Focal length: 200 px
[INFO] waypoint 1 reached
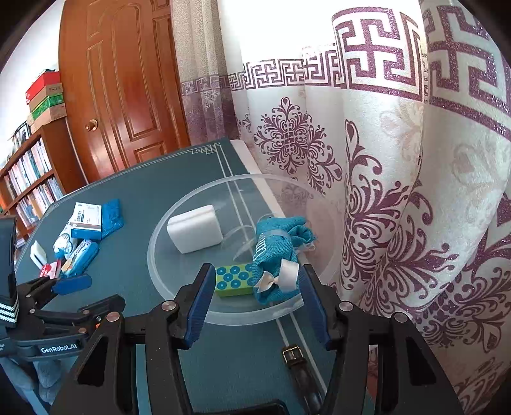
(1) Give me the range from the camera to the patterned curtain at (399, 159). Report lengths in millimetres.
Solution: 79 mm
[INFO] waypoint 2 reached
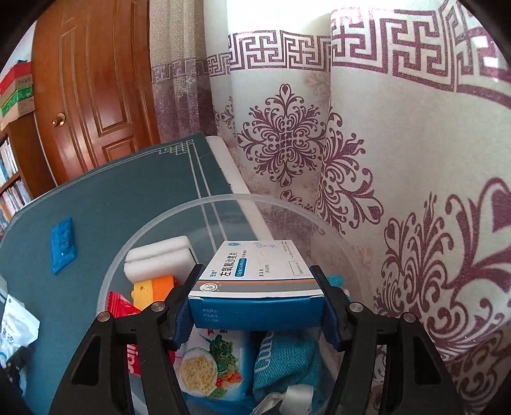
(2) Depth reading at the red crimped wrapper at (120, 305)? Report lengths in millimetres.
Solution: 103 mm
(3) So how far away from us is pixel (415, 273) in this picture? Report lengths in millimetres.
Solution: 67 mm
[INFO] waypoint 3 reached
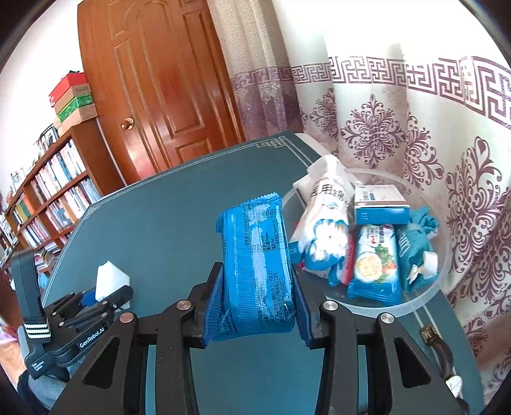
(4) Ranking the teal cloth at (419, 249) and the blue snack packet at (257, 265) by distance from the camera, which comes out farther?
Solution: The teal cloth
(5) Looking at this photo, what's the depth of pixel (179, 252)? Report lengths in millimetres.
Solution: 274 mm
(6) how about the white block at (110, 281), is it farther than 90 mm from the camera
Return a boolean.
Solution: True
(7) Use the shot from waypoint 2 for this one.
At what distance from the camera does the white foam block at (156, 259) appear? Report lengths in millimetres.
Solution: 136 mm
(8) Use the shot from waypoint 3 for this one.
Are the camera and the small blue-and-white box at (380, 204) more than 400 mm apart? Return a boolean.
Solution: False
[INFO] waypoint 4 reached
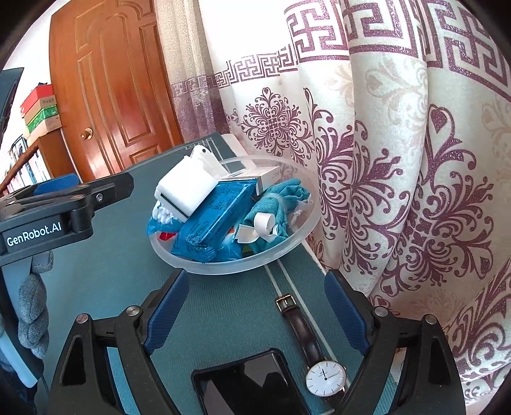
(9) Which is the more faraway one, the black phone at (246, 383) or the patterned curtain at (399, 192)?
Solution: The black phone
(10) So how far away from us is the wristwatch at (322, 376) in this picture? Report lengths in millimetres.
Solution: 102 mm
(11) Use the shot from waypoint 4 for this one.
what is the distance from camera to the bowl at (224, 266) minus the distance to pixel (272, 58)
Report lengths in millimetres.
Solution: -109 mm
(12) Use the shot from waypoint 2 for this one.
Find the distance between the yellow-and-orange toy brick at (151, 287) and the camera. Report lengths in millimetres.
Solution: 131 mm
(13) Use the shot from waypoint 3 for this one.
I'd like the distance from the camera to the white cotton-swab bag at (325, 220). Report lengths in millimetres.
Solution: 159 mm
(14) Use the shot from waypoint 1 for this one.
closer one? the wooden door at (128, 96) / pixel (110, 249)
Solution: Pixel (110, 249)
